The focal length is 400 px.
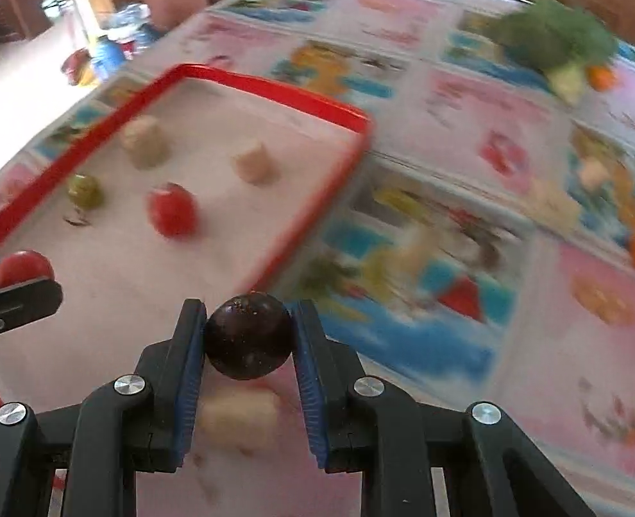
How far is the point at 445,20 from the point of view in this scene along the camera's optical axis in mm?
383

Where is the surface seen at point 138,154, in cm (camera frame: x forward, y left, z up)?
(26.6, 13.3, 7.7)

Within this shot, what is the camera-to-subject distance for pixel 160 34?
136.2cm

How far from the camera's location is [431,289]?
0.712 feet

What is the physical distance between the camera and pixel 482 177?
0.259 metres

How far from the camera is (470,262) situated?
0.737ft

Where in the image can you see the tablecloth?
(600, 325)

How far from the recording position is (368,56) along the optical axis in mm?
351

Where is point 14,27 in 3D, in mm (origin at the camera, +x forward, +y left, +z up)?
(2340, 2705, 2081)

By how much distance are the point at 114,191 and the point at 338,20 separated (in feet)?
1.037

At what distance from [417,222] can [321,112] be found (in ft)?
0.352

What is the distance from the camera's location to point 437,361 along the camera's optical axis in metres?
0.195

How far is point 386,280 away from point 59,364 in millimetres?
197

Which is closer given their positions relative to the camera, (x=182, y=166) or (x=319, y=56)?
(x=182, y=166)

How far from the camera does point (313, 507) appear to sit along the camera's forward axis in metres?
0.159

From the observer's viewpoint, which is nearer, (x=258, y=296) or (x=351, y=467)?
(x=351, y=467)

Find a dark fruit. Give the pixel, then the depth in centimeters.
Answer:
(249, 336), 10.9 centimeters

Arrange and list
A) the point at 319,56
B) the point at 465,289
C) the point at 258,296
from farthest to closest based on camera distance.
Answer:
the point at 319,56 > the point at 465,289 > the point at 258,296

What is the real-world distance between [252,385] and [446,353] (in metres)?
0.101
